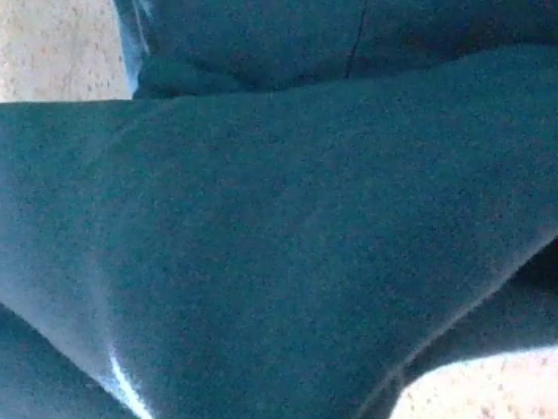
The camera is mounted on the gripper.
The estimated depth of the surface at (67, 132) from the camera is 172 millimetres.
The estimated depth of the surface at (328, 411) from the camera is 81 millimetres.
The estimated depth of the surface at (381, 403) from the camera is 87 millimetres.
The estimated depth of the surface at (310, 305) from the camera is 95 millimetres.
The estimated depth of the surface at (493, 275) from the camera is 106 millimetres.
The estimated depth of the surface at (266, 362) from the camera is 90 millimetres.
